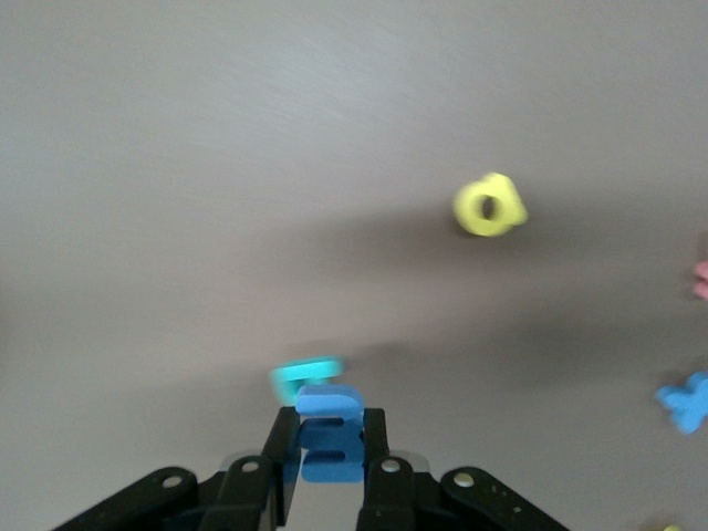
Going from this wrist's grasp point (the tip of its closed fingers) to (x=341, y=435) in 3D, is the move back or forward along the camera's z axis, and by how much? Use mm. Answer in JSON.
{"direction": "back", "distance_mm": 19}

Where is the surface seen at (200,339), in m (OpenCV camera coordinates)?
(-0.084, 0.037, 0.228)

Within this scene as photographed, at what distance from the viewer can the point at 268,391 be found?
0.232 metres

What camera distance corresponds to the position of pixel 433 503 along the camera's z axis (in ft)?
0.356

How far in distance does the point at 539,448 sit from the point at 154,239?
0.228 meters

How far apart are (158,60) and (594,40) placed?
18.8cm

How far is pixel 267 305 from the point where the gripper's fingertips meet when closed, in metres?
0.079

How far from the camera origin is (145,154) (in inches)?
8.06

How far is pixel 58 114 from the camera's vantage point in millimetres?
204

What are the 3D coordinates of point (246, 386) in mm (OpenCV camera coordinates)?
(-61, 63, 233)

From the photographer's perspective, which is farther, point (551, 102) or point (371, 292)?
point (371, 292)

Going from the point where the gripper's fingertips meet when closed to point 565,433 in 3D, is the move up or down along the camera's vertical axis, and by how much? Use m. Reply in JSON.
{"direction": "down", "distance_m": 0.023}

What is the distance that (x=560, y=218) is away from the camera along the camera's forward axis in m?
0.194

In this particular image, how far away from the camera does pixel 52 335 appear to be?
0.778 feet

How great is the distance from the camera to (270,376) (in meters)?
0.230

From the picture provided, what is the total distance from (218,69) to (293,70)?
3.4 centimetres

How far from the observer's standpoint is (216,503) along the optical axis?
0.311 ft

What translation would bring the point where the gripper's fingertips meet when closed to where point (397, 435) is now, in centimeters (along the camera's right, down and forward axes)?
(3.2, 2.7, 6.8)

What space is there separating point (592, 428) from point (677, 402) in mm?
41

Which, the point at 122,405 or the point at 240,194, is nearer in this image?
the point at 240,194

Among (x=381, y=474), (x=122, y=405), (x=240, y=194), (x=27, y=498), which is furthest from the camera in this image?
(x=27, y=498)

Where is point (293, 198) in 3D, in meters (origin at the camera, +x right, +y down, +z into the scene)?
(-0.030, -0.034, 0.204)

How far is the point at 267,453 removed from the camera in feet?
0.419

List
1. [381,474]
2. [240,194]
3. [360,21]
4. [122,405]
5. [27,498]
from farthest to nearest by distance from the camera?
[27,498], [122,405], [240,194], [360,21], [381,474]

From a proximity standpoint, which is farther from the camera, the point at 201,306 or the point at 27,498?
the point at 27,498

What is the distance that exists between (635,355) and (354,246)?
5.80 inches

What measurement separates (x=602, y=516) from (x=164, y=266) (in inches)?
10.68
